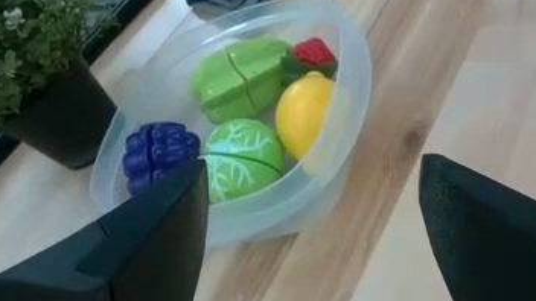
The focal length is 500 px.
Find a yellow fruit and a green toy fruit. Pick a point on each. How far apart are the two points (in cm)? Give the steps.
Yellow fruit: pixel (306, 98), depth ~ 26.9 cm
Green toy fruit: pixel (241, 149), depth ~ 26.5 cm
Difference across the image ~ 4.5 cm
Depth difference = 26.9 - 26.5 = 0.4 cm
Straight-line distance = sqrt(difference across the image**2 + depth difference**2) = sqrt(4.5**2 + 0.4**2) = 4.5 cm
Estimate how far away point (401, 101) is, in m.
0.300
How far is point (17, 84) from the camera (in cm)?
33.0
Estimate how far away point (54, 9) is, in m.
0.328
